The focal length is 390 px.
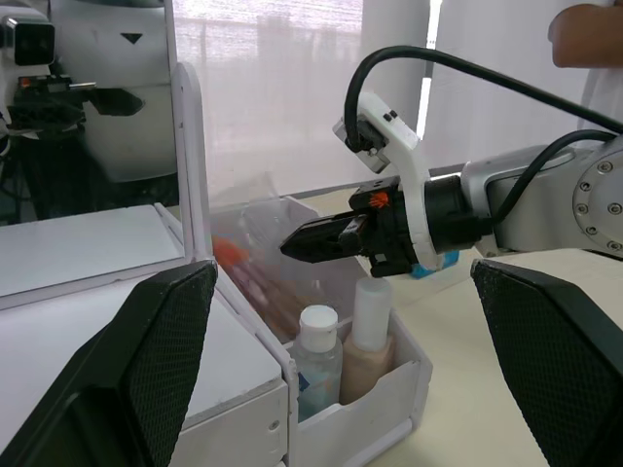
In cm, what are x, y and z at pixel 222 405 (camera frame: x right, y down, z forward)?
(-3.7, 7.7, 16.6)

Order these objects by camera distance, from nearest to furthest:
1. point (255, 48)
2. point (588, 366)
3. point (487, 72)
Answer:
point (588, 366)
point (487, 72)
point (255, 48)

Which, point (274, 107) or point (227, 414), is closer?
point (227, 414)

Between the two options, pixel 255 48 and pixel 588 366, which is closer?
pixel 588 366

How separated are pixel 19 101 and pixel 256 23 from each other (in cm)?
64.8

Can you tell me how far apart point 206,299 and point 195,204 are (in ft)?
0.544

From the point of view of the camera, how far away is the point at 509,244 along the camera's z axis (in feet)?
0.727

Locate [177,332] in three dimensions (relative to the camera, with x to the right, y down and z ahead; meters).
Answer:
(-0.025, 0.020, 0.075)

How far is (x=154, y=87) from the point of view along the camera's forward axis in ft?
0.720

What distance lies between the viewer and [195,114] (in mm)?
226

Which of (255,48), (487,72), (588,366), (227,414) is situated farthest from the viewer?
(255,48)

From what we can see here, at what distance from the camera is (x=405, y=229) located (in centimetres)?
23.4

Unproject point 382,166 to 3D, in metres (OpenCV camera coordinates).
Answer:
(0.046, -0.038, 0.236)

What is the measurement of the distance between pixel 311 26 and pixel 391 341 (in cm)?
73.1

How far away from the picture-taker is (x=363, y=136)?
0.725ft

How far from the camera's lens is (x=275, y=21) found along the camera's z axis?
758mm

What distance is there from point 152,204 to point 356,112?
0.141 meters

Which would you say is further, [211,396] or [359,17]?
[359,17]

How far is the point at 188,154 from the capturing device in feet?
0.776

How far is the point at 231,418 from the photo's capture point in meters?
0.170

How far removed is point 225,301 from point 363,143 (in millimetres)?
126

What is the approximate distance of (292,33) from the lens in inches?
30.77

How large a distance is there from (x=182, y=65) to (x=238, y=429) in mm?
196
